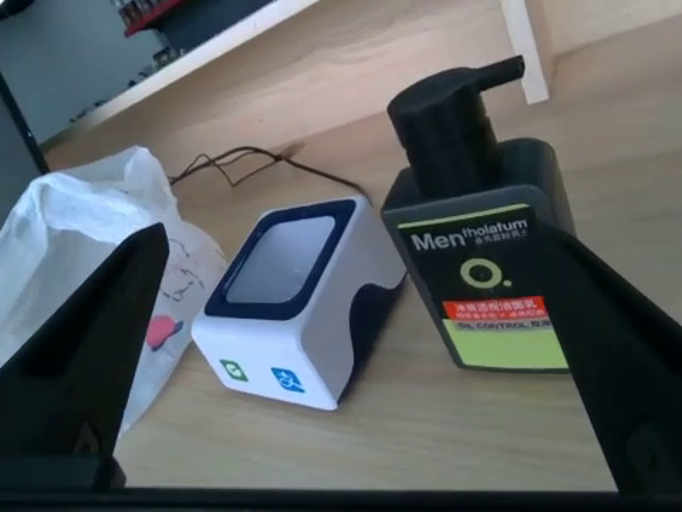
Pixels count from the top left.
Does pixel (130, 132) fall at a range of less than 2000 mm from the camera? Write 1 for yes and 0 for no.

1

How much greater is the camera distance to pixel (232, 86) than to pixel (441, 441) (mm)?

440

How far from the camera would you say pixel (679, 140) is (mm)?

297

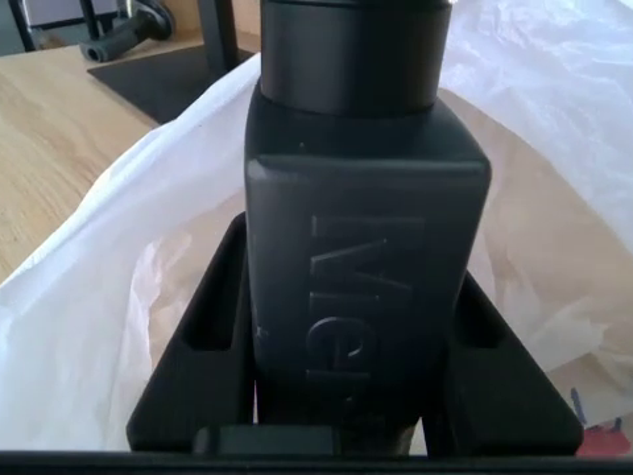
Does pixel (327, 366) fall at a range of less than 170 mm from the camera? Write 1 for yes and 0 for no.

1

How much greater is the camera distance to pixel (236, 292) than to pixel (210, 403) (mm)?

26

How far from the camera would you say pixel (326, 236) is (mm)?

60

